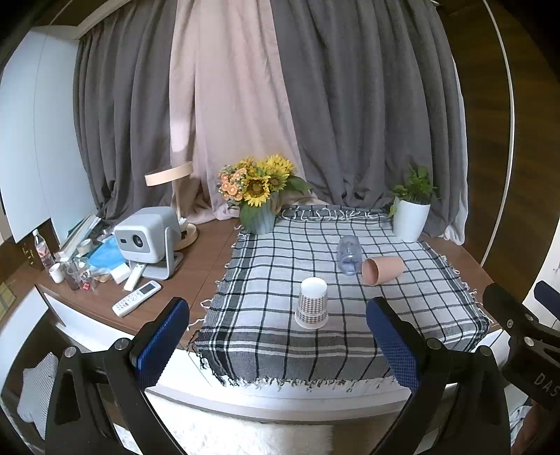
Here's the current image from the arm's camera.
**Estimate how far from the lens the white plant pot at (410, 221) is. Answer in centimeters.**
About 64.8 centimeters.

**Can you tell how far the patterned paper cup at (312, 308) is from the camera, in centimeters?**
Close to 39.5 centimeters.

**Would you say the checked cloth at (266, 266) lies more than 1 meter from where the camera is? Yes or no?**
no

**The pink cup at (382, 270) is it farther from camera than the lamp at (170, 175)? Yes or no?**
no

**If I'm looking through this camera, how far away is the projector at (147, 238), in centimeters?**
Maybe 48.3 centimeters.

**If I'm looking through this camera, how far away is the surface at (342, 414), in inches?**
Roughly 19.7 inches from the viewpoint.

